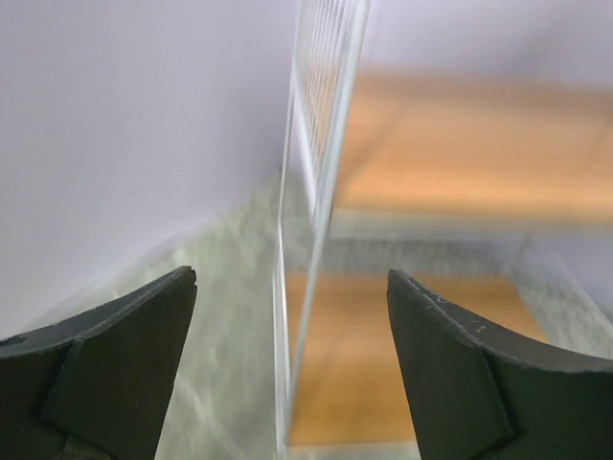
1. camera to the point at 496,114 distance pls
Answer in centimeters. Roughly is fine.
23 centimeters
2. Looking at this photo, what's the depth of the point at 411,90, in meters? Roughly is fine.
0.24 meters
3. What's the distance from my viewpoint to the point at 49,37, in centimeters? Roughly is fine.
28 centimeters
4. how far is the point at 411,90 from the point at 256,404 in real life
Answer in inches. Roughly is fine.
11 inches
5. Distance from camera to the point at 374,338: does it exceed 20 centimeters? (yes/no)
Yes
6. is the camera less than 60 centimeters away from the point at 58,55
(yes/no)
Yes
